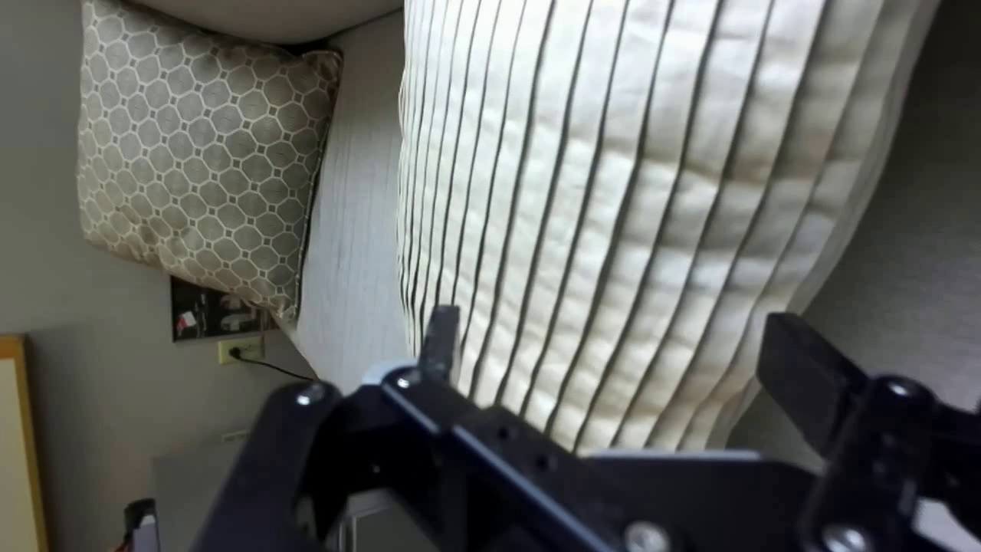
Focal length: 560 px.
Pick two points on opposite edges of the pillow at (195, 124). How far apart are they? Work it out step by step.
Actual span ≈ 39.8 cm
Edges: (169, 272), (212, 35)
Apparent span = sqrt((212 - 169)^2 + (272 - 35)^2) = 241 px
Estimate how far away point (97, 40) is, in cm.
78.7
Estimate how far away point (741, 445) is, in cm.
31.4
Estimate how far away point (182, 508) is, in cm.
135.6
